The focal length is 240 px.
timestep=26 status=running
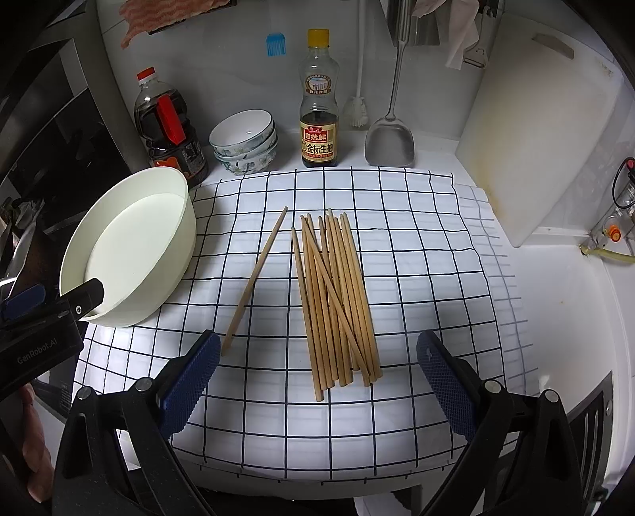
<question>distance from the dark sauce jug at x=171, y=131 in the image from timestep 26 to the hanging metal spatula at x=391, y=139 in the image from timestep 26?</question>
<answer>38 centimeters.</answer>
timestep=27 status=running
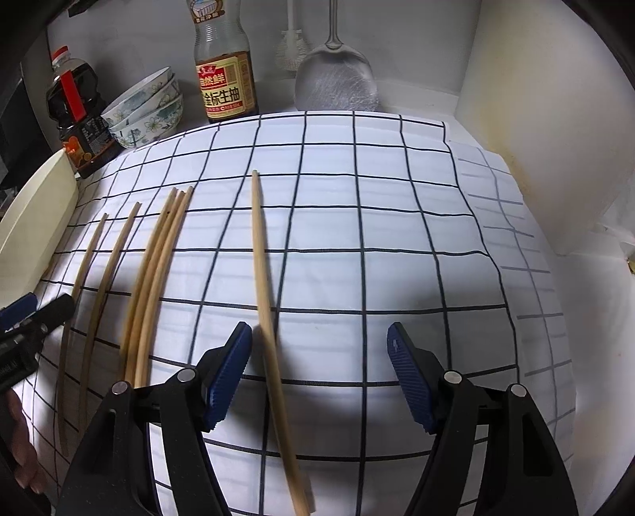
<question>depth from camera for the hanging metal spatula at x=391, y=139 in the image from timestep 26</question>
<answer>37 centimeters.</answer>
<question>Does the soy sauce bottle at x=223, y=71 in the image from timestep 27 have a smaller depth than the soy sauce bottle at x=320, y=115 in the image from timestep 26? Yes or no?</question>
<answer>Yes.</answer>
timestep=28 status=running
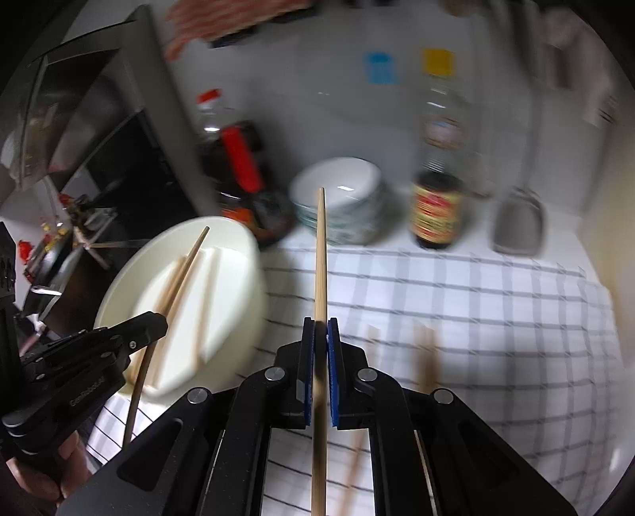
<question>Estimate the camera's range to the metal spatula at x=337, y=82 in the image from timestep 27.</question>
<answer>20 centimeters.</answer>
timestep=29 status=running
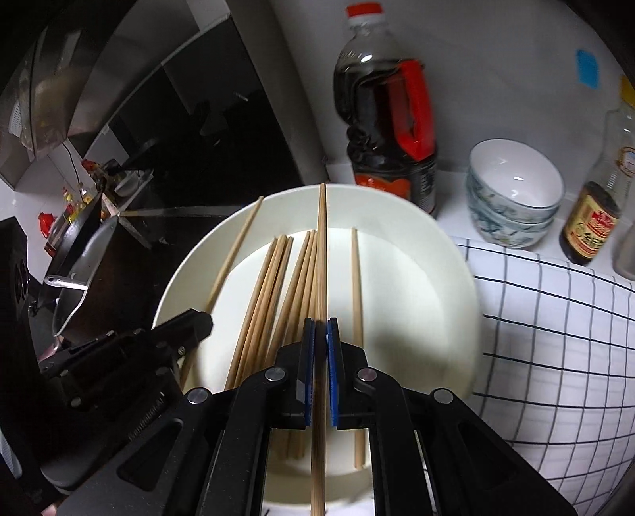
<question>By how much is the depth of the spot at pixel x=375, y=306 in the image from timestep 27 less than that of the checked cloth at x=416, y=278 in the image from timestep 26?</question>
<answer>18 centimeters.</answer>
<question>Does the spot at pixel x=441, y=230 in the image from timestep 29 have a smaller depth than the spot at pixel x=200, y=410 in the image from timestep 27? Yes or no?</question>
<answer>No.</answer>
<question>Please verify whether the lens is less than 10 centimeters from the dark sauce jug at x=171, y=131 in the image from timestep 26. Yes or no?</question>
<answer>No.</answer>
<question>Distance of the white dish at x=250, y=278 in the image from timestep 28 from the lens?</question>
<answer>24 centimeters.</answer>
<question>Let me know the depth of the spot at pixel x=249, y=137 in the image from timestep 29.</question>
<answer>27 centimeters.</answer>
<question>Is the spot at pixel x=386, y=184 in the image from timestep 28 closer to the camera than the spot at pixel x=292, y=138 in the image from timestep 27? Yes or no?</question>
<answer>No.</answer>
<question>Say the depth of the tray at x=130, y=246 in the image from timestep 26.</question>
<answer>32 centimeters.</answer>
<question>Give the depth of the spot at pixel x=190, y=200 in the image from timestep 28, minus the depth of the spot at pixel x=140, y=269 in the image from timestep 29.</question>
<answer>14 centimeters.</answer>
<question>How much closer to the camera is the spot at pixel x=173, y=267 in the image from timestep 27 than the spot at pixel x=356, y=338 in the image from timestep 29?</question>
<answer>6 centimeters.</answer>
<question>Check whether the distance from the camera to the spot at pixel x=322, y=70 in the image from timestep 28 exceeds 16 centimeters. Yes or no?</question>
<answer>Yes.</answer>
